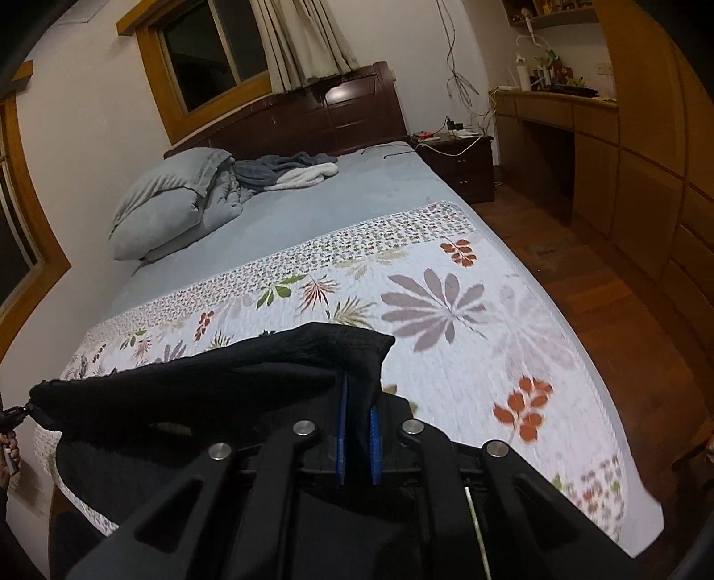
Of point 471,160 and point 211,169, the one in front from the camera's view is point 211,169.
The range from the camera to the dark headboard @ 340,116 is 1.5 metres.
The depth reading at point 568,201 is 1.4 metres.
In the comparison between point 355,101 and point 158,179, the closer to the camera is point 158,179.
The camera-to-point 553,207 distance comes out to 1.4 metres.
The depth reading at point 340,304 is 0.5 metres.
